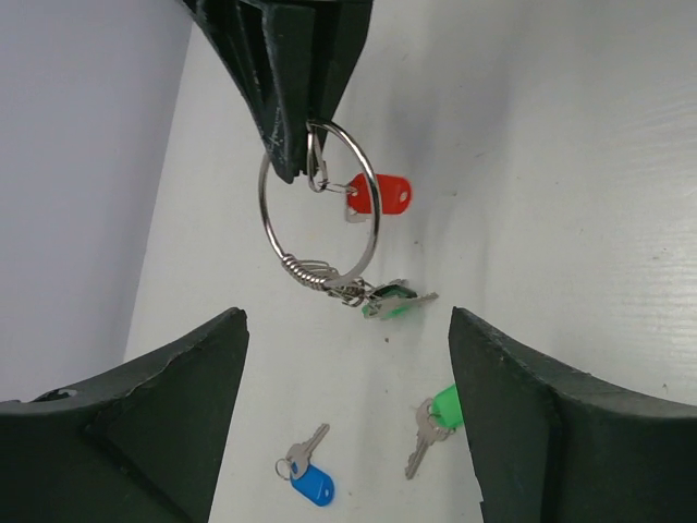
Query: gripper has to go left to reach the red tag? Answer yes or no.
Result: No.
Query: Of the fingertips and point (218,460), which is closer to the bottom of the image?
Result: Point (218,460).
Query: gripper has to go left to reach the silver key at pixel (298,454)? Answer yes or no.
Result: Yes.
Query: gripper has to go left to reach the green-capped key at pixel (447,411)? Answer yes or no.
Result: No.
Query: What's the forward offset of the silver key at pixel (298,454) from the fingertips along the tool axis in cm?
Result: 1.7 centimetres.
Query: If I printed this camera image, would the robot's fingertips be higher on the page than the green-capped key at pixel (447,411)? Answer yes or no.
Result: Yes.
